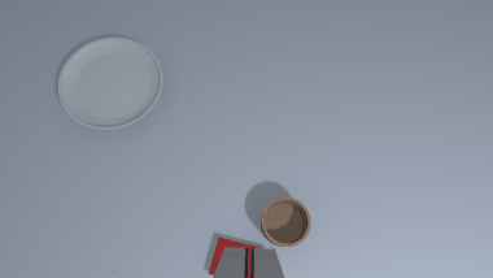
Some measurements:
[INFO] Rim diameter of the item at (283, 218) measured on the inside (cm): 5.5 centimeters
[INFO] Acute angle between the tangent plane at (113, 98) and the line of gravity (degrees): 90 degrees
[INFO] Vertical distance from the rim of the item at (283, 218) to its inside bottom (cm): 2.7 centimeters
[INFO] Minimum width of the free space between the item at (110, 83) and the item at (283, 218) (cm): 21.4 centimeters
